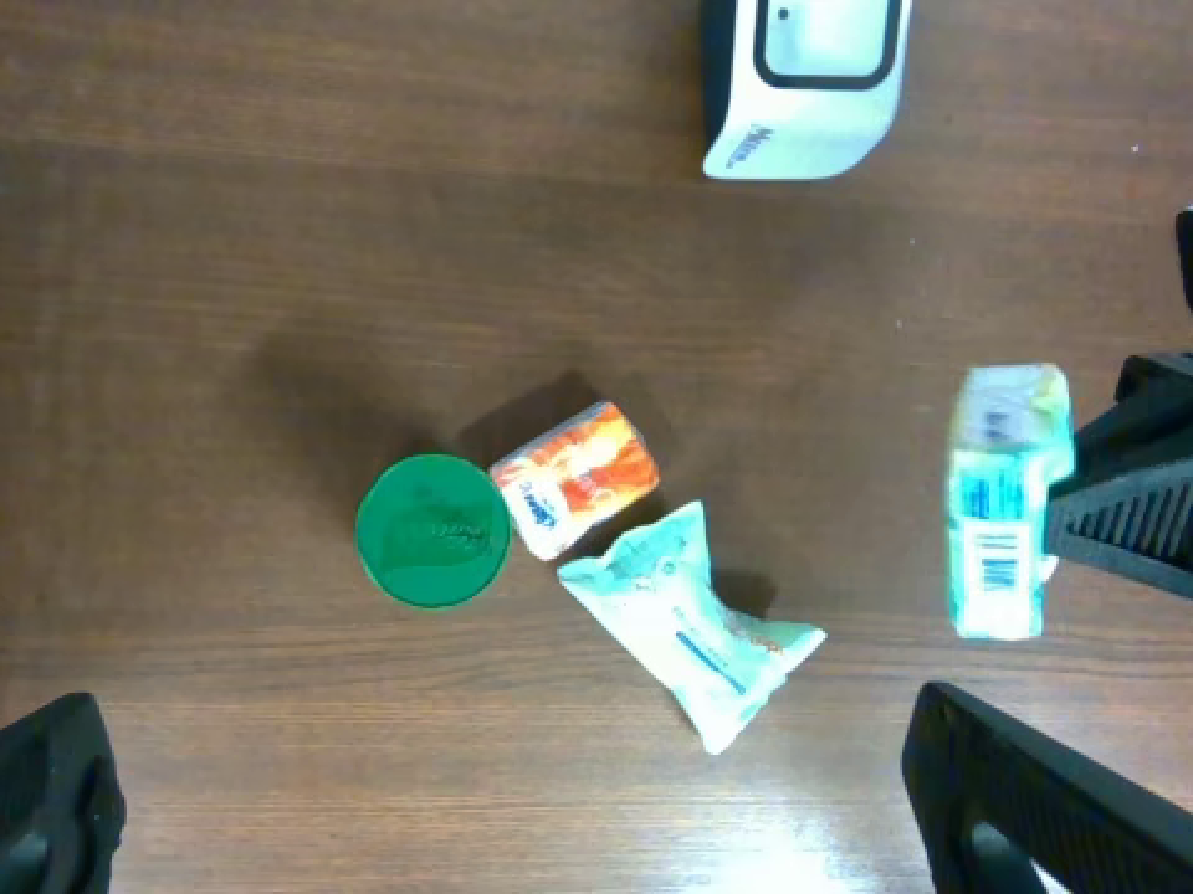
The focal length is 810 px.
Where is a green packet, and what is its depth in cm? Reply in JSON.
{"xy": [1012, 438], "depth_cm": 23.0}
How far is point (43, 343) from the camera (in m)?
0.401
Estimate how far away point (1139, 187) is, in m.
0.490
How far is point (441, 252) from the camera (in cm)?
43.0
